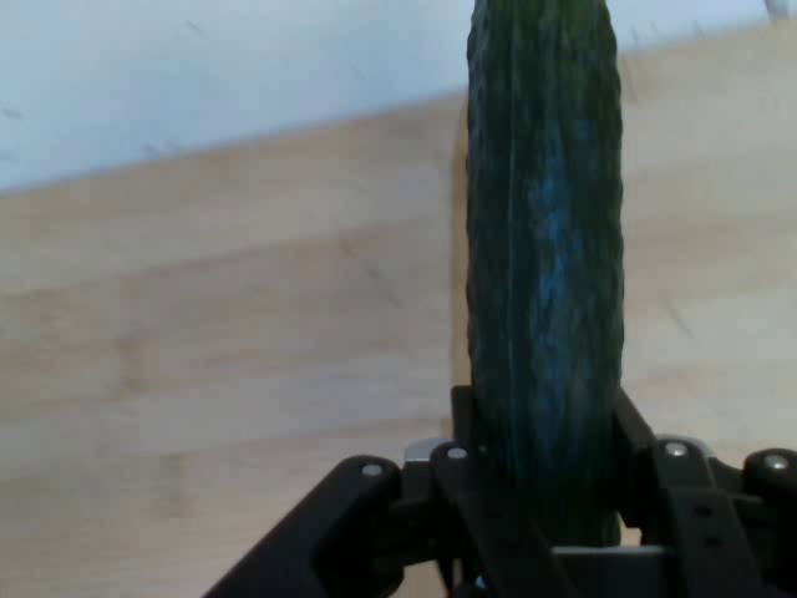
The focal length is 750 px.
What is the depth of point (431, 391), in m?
0.279
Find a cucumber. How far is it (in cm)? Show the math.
Position in the image: (543, 94)
Edge pixels: (468, 272), (622, 272)
Apparent size = 622 - 468 = 154 px
True size: about 3.1 cm
Distance from the camera = focal length * true size / apparent size = 750 * 3.1 / 154 = 15.1 cm
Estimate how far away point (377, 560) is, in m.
0.134
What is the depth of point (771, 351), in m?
0.260
